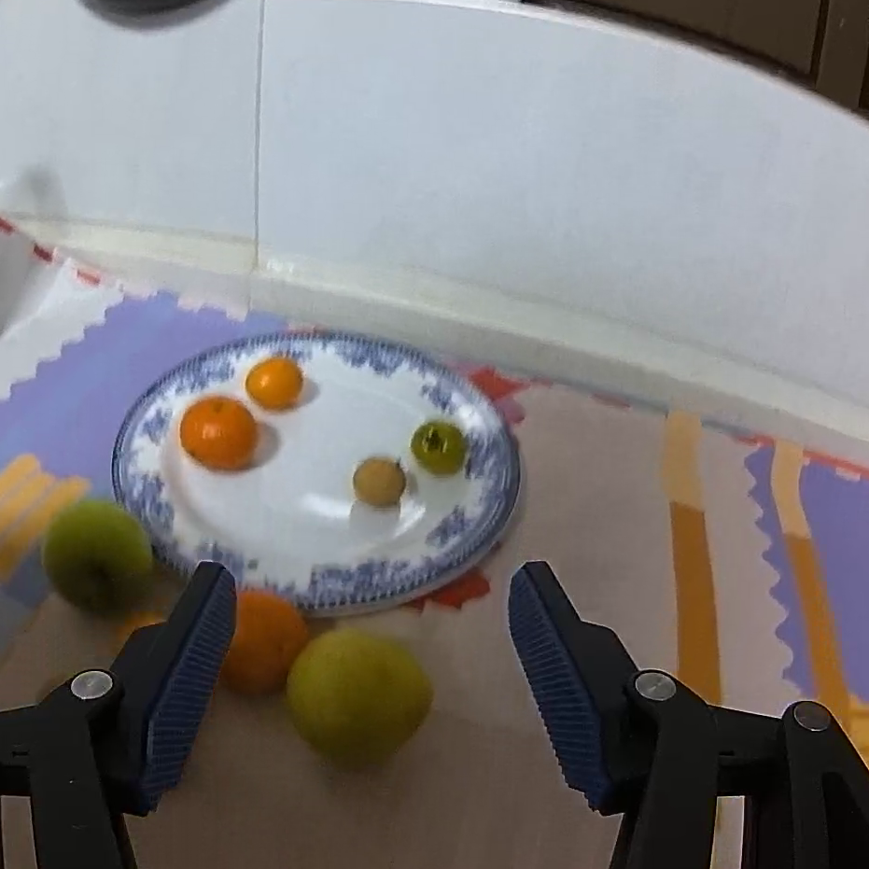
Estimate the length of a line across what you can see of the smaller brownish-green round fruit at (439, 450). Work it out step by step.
Physical size ≈ 3.0 cm
Endpoints: (439, 419), (439, 476)
Apparent size = 476 - 419 = 57 px
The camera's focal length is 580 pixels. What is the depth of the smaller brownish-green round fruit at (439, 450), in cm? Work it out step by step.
Depth = focal length * physical size / apparent size = 580 * 3.0 / 57 = 30.5 cm
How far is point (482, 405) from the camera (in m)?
0.343
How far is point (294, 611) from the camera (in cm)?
20.3
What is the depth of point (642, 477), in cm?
32.0
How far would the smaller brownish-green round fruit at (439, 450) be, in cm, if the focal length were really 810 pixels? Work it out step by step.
Depth = focal length * physical size / apparent size = 810 * 3.0 / 57 = 42.6 cm
